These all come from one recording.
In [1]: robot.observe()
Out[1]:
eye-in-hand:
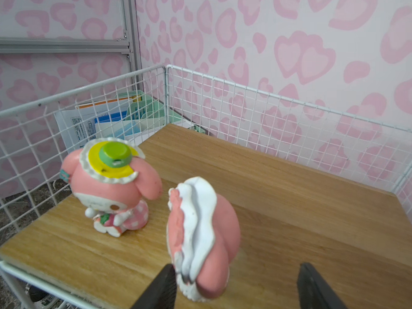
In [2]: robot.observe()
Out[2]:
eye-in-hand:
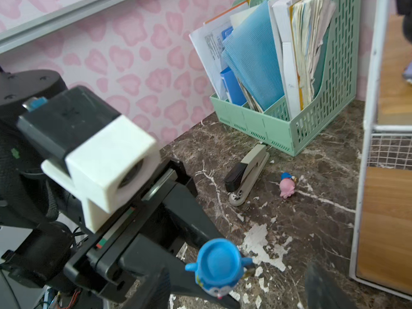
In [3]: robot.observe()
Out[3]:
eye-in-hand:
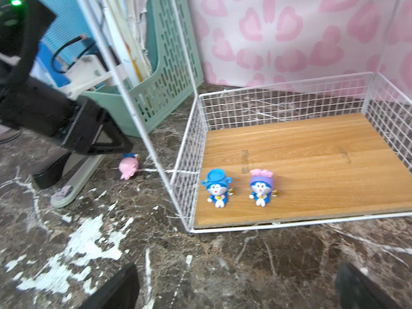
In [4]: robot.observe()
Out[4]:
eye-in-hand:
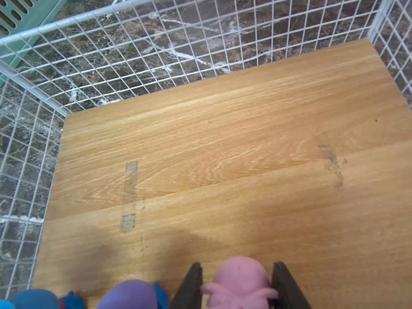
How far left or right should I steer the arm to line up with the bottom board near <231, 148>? left: 0.2in
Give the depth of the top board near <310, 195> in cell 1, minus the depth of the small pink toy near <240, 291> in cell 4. 4.7in
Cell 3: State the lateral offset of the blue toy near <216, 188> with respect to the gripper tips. left: 1.0in
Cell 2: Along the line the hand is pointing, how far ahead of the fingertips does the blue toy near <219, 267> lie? roughly 0.5in
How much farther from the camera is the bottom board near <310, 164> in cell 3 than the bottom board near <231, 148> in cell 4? 5.7in
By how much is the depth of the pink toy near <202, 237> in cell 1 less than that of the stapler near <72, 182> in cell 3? 9.8in
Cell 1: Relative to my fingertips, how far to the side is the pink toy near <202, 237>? left: 0.6in
